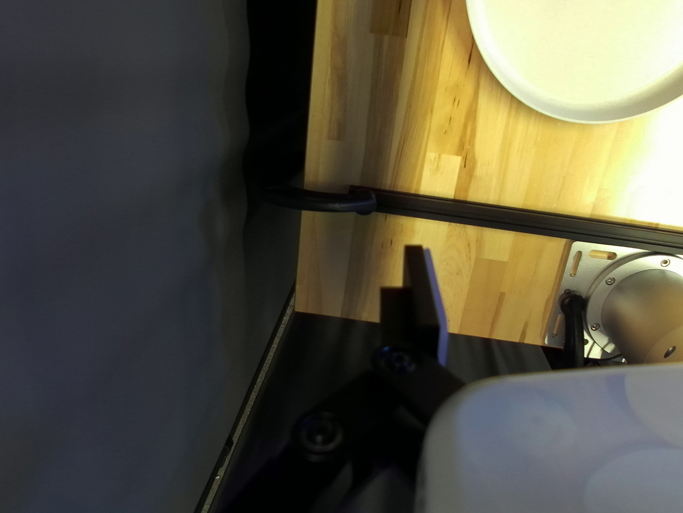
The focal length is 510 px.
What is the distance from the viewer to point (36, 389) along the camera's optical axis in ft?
1.088

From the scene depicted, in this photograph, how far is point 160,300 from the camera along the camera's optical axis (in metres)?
0.472

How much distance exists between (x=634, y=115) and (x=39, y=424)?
20.88 inches

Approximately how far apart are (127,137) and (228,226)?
21.9cm

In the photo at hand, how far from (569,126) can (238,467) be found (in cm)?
60.3

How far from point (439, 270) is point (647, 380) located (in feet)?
1.552

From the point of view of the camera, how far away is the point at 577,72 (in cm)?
45.1

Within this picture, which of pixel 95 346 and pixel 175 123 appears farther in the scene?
pixel 175 123

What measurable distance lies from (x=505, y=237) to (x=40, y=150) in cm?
41.1

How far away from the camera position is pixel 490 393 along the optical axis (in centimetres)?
7.4

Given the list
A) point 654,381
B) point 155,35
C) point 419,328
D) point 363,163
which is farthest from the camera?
point 363,163

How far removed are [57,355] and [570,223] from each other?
46.3cm

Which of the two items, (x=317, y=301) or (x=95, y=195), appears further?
(x=317, y=301)

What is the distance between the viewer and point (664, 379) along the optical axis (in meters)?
0.074

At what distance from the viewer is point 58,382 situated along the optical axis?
0.350 m

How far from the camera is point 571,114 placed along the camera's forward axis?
0.455 metres

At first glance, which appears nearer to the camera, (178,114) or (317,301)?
(178,114)

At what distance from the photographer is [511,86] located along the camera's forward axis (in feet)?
1.481

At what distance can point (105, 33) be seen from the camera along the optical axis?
342 mm

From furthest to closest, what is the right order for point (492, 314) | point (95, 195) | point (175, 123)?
point (492, 314) → point (175, 123) → point (95, 195)

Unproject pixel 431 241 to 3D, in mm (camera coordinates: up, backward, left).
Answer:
(16, -529, -96)

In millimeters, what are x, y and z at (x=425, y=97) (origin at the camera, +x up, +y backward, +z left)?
(151, -477, -80)

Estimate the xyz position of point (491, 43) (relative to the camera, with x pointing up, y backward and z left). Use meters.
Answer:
(0.190, -0.449, -0.135)
